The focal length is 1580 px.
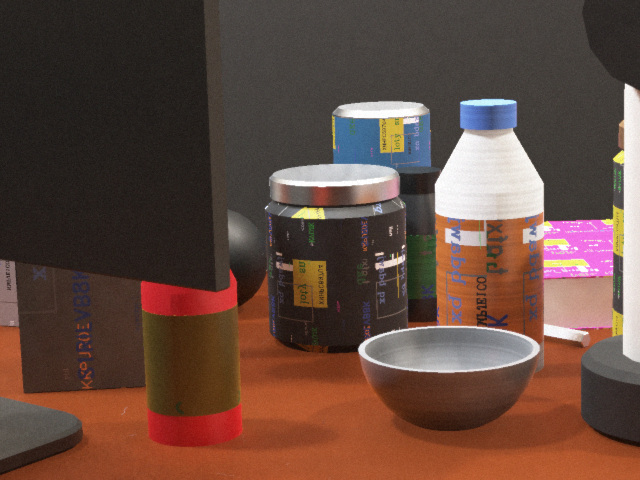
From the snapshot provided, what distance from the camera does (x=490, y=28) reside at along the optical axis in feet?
4.76

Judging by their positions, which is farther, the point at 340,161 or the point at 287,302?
the point at 340,161

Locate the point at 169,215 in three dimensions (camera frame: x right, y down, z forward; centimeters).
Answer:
(-5.6, -0.9, 59.0)

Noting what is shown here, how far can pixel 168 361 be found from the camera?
2.443ft

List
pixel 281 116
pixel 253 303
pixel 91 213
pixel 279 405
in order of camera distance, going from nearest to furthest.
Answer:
pixel 91 213 → pixel 279 405 → pixel 253 303 → pixel 281 116

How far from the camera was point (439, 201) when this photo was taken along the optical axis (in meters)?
0.85

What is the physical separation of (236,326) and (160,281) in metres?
0.16

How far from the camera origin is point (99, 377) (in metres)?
0.85

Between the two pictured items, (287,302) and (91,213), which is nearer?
(91,213)

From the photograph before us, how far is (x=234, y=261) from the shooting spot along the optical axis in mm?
988

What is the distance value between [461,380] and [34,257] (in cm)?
21.1

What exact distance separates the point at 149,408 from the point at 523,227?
0.22 metres

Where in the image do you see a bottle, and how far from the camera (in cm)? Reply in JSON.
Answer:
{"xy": [490, 228], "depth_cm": 83.4}

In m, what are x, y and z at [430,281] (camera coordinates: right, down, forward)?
(0.068, 0.026, 0.973)

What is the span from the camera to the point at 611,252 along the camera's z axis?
3.309 ft

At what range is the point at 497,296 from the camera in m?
0.84

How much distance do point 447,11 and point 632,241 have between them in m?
0.73

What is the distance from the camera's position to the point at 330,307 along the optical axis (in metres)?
0.90
